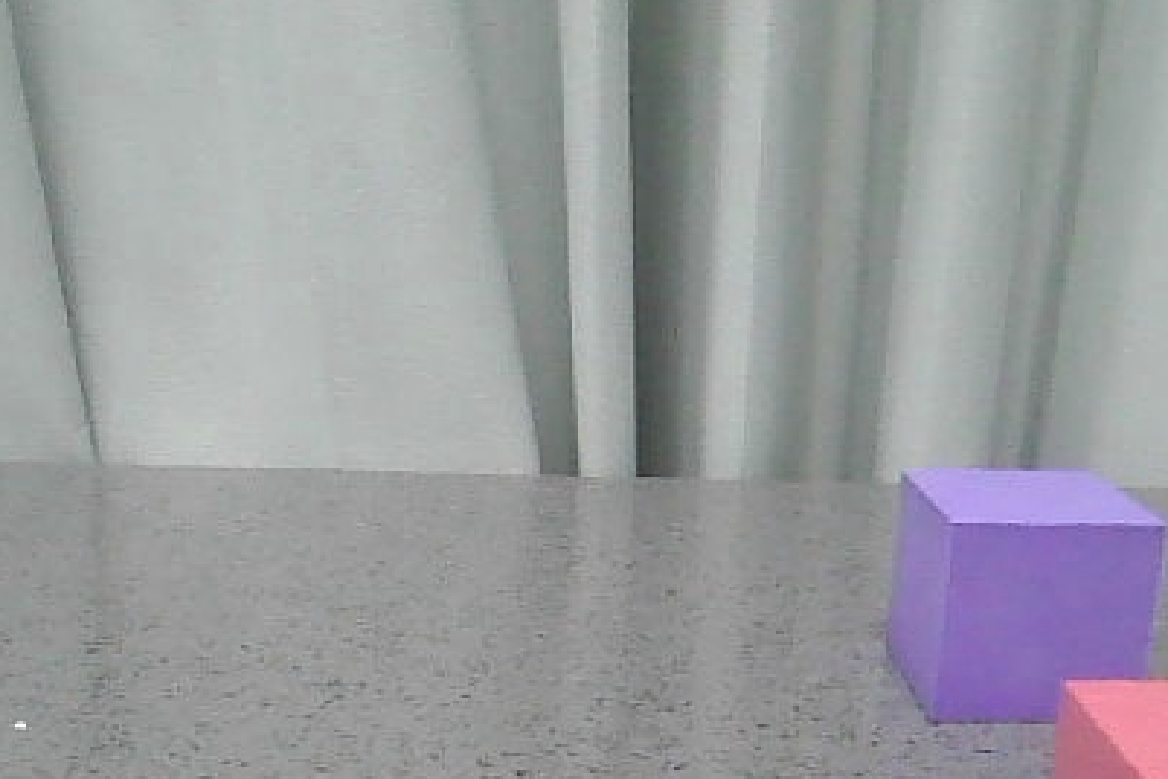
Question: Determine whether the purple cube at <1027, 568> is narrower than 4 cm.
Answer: No.

